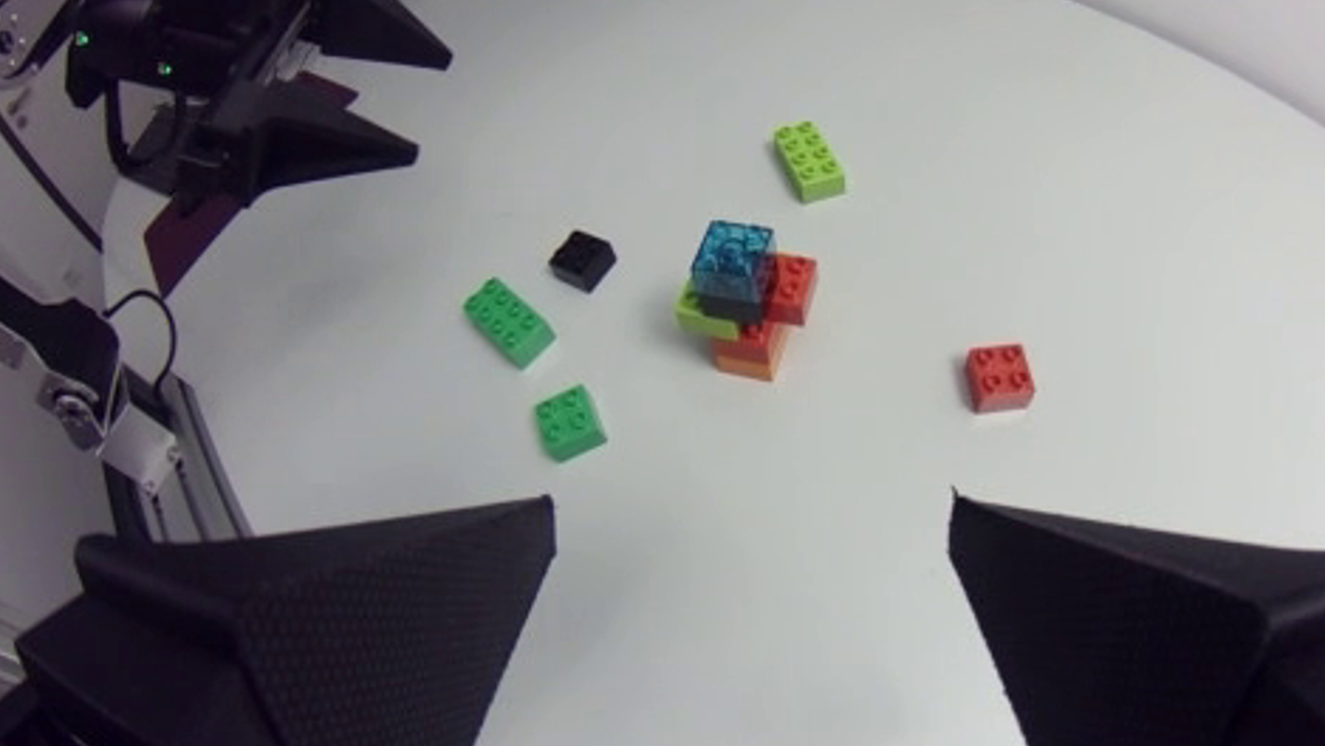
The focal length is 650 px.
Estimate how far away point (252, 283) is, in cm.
47.6
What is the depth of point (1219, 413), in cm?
31.8
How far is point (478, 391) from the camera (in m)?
0.382
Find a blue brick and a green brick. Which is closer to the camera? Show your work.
Blue brick: at (738, 244), depth ~ 29.4 cm
Green brick: at (507, 320), depth ~ 38.3 cm
Depths: 29.4 < 38.3
Closer: blue brick
